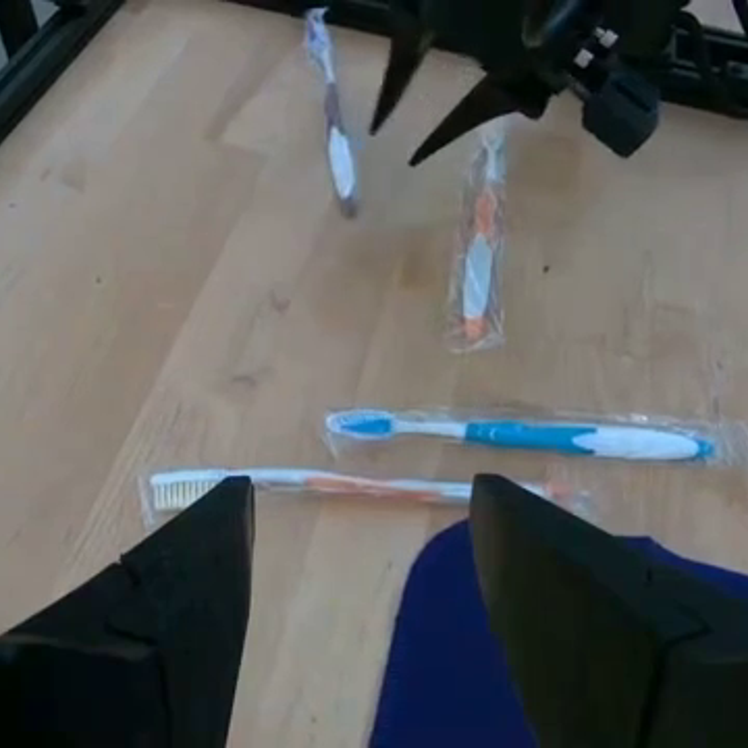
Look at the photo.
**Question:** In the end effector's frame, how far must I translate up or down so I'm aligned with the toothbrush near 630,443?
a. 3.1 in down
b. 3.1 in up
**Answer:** a

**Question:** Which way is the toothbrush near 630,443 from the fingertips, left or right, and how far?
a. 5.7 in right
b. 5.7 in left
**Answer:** a

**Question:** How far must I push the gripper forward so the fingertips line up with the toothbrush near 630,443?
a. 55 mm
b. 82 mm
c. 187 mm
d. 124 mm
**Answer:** c

